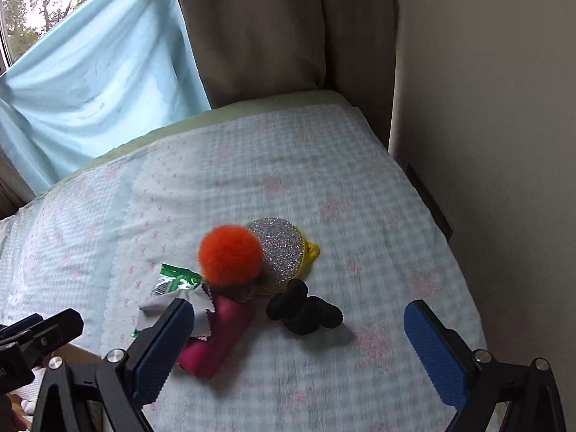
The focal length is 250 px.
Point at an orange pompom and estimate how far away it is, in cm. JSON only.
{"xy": [229, 255], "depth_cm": 25.4}
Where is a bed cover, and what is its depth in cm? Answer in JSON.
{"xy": [342, 404], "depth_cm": 21.3}
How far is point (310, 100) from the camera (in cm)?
59.3
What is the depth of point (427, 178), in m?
0.588
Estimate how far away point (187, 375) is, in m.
0.252
